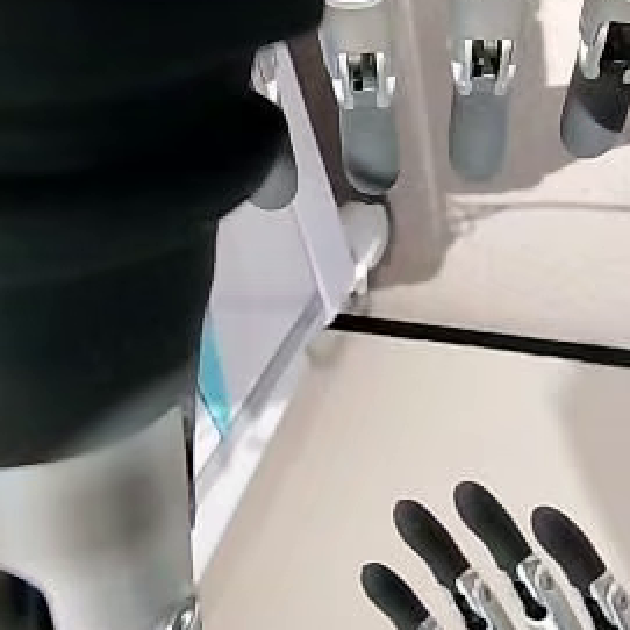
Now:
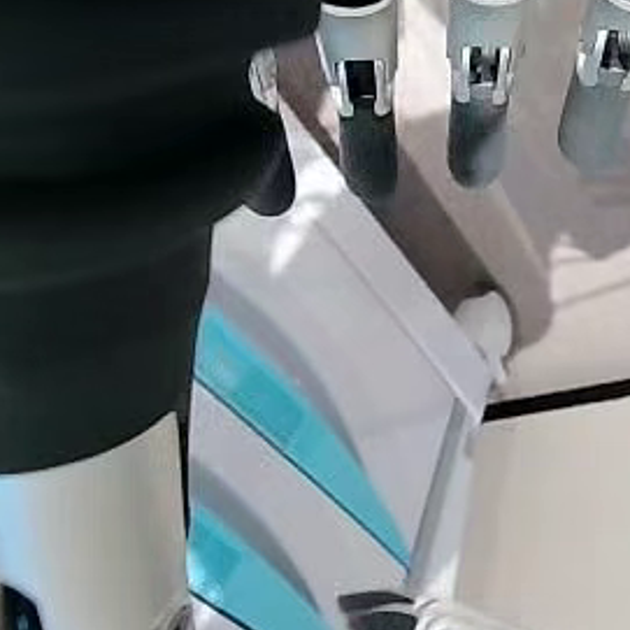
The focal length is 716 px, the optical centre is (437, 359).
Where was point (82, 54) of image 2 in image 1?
on the gripper
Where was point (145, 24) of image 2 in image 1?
on the gripper
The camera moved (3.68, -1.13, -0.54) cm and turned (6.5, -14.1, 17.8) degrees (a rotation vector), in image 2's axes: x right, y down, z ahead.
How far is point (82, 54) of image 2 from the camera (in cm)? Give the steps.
In image 1: it moves with the camera, so can't triangulate
Depth by eye ≈ 4.6 cm
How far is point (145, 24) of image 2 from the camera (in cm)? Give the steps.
In image 1: it moves with the camera, so can't triangulate
Depth by eye ≈ 4.7 cm
